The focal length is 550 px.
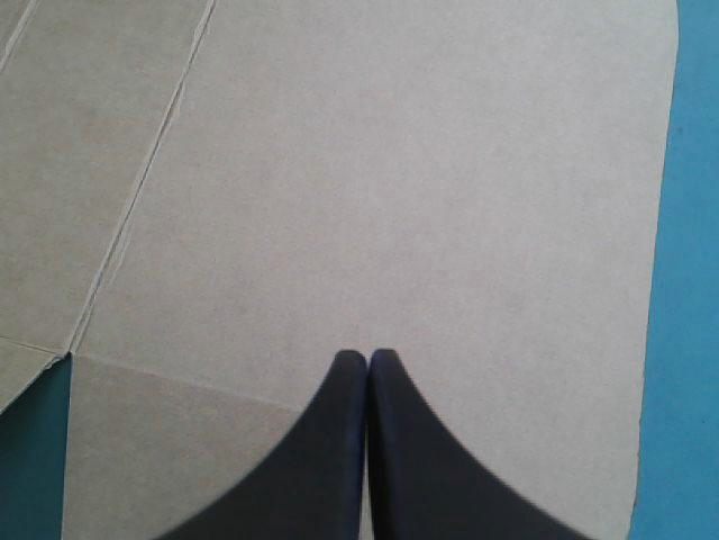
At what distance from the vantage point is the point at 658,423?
28.8cm

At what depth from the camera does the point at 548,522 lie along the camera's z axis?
0.205 feet

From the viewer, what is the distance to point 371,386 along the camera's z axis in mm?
101

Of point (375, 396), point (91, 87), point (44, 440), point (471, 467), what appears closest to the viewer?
point (471, 467)

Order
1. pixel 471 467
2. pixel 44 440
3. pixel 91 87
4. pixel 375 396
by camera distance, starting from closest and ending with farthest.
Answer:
pixel 471 467, pixel 375 396, pixel 44 440, pixel 91 87

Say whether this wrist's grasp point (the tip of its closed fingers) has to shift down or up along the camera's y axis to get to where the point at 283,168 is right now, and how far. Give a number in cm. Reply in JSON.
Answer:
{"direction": "up", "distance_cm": 7.4}

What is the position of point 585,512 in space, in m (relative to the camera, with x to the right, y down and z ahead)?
(0.110, 0.130, 0.271)

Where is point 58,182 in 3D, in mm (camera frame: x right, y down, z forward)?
(-157, -32, 293)

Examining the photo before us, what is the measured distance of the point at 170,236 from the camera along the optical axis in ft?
0.954

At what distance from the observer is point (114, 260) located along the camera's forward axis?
0.933ft

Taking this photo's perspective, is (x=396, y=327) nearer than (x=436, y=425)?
No

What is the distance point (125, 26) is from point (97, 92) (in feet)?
0.149

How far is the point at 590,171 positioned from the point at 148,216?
0.820 ft

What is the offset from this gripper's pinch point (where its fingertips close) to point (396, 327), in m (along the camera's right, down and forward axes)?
(0.018, 0.012, 0.166)

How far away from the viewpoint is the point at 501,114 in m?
0.333

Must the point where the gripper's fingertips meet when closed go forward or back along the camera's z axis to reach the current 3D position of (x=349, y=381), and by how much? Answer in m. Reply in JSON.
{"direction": "back", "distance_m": 0.021}

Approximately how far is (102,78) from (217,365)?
0.173 metres

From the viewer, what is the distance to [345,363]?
0.360 ft

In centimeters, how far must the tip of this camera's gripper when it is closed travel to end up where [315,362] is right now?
16.1

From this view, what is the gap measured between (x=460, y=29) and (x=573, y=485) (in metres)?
0.266

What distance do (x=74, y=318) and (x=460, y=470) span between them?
0.822 ft

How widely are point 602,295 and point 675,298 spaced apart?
1.64 inches

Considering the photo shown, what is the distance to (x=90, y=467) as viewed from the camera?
256mm

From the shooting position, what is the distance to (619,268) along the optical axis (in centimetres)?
31.1

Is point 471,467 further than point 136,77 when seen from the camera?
No

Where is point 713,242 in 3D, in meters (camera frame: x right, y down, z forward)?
(0.204, -0.001, 0.321)

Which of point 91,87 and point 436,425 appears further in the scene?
point 91,87
